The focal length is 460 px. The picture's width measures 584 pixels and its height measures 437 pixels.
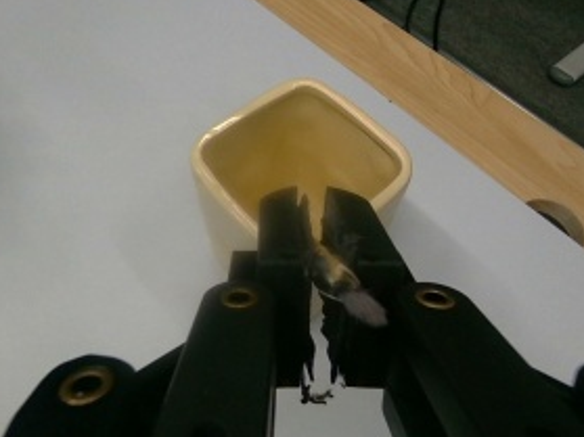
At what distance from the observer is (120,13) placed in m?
0.41

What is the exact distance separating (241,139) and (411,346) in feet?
0.59

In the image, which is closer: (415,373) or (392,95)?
(415,373)

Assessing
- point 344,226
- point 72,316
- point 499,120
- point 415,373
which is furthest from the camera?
point 499,120

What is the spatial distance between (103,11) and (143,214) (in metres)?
0.23

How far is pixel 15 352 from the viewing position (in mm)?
266

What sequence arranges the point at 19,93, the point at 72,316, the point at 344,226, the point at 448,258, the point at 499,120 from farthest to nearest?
the point at 499,120
the point at 19,93
the point at 448,258
the point at 72,316
the point at 344,226

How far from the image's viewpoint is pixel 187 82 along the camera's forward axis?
37.5 cm

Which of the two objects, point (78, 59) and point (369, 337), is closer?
point (369, 337)

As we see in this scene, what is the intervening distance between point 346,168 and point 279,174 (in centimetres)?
4.9

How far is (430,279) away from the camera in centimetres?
30.3

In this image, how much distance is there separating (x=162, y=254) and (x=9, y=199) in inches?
4.85

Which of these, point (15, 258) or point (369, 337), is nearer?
point (369, 337)

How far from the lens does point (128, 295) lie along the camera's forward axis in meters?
0.29

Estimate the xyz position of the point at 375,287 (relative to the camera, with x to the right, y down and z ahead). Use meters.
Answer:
(0.015, 0.012, 0.081)

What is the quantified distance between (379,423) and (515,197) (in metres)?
0.19

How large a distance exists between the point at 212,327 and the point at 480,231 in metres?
0.29

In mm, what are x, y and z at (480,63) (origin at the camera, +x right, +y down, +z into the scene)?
(539, -446, 1324)

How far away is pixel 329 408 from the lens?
262 millimetres

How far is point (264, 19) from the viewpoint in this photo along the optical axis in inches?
16.37

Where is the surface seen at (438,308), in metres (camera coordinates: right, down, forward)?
(0.023, 0.014, 0.072)

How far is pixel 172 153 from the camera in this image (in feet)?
1.12

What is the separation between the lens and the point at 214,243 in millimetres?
262
